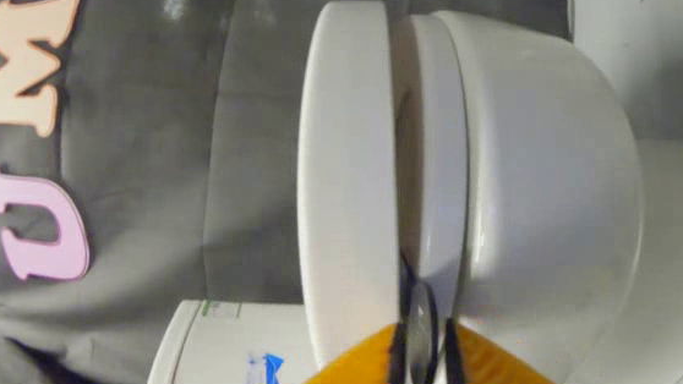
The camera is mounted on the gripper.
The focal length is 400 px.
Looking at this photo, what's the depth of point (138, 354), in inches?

About 32.2 inches

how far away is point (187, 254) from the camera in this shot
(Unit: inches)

About 29.9 inches

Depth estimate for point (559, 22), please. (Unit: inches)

About 25.1 inches

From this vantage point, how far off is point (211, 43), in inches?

About 26.4 inches

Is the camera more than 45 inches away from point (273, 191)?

No

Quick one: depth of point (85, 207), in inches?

About 28.7 inches

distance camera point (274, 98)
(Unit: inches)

About 27.4 inches

